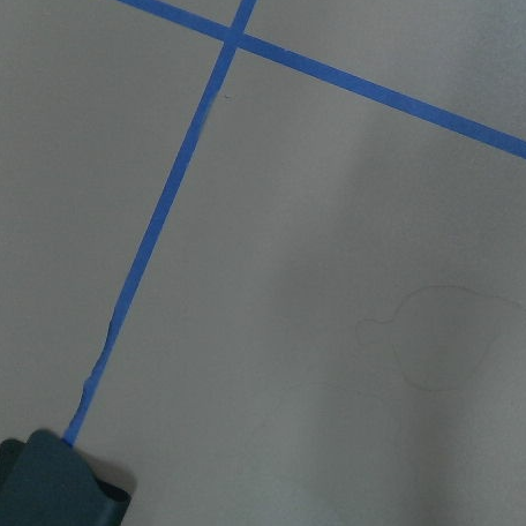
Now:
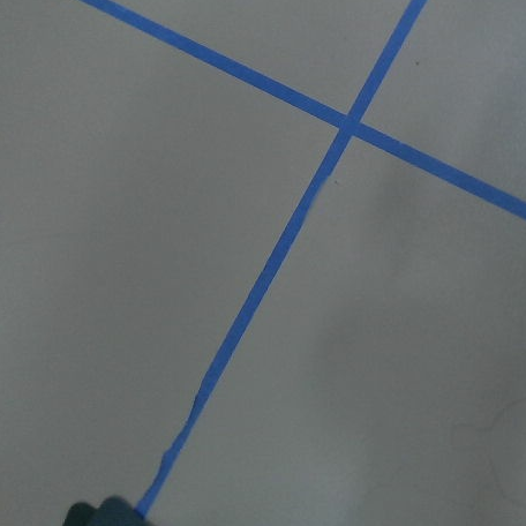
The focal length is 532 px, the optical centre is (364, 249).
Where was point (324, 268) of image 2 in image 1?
[222, 184]
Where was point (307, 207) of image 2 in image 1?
[199, 124]
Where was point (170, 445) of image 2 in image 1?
[89, 374]
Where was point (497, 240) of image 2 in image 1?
[387, 140]
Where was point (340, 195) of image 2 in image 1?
[231, 109]
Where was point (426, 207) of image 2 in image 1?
[316, 113]
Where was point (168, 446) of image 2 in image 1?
[88, 375]
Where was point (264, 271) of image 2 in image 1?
[164, 193]
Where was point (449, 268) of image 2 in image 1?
[343, 172]
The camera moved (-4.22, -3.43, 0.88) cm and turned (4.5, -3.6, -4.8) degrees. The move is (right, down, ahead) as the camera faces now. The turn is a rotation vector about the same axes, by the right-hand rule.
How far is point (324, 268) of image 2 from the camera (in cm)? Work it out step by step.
Same point in image 1: (222, 184)
Lens distortion: small
Without the rotation = (222, 184) rotated by (-4.5, 3.6, 4.8) degrees = (262, 217)
Parallax in x = 262 - 324 = -62 px
Pixels from centre = 262 - 364 = -102 px
Depth = (focal length * move right - pixels from centre * move ahead) / parallax = (532 * (-4.22) - (-102) * 0.88) / (-62) = (-2245.04 - (-89.76)) / (-62) = -2155.28 / (-62) = 34.8 cm
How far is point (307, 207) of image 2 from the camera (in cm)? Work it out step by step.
Same point in image 1: (199, 124)
Lens distortion: small
Without the rotation = (199, 124) rotated by (-4.5, 3.6, 4.8) degrees = (246, 158)
Parallax in x = 246 - 307 = -61 px
Pixels from centre = 246 - 364 = -118 px
Depth = (focal length * move right - pixels from centre * move ahead) / parallax = (532 * (-4.22) - (-118) * 0.88) / (-61) = (-2245.04 - (-103.84)) / (-61) = -2141.2 / (-61) = 35.1 cm
